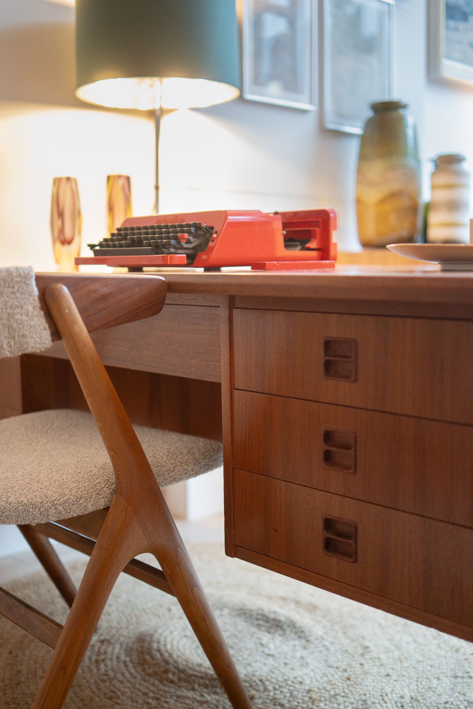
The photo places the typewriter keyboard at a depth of 1.74 meters.
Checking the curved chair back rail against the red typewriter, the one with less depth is the curved chair back rail.
